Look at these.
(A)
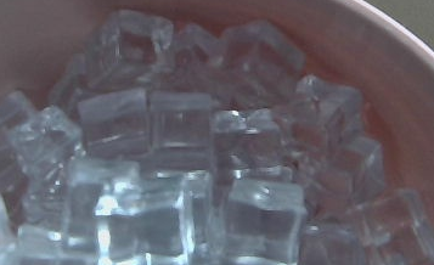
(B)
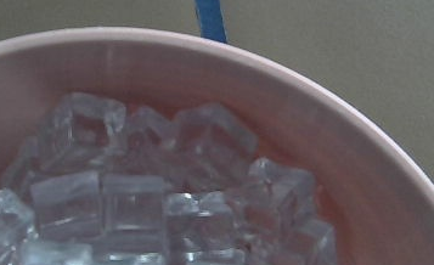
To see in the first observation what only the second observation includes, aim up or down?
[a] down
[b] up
[b] up
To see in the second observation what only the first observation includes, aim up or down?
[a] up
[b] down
[b] down
